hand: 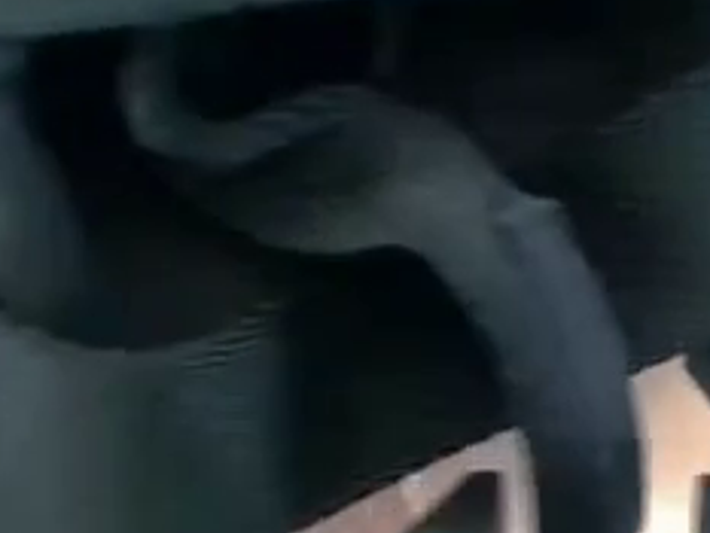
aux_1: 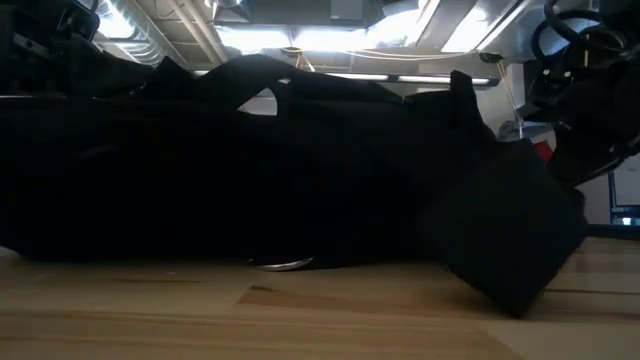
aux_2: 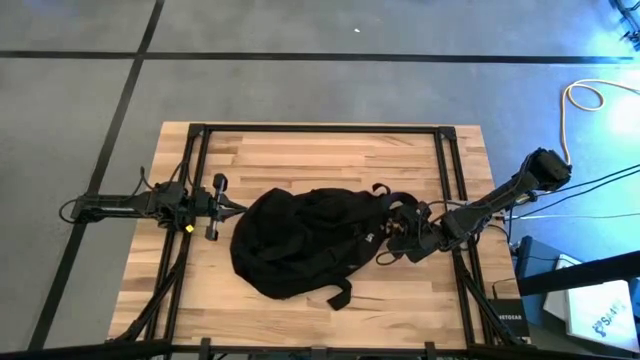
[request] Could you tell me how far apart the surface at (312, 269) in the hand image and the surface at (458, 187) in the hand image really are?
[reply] about 0.020 m
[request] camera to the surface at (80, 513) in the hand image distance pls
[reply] about 0.104 m
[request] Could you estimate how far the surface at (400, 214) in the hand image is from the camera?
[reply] about 0.087 m
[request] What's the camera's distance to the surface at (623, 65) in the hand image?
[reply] about 0.092 m
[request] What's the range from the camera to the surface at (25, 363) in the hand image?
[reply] about 0.100 m
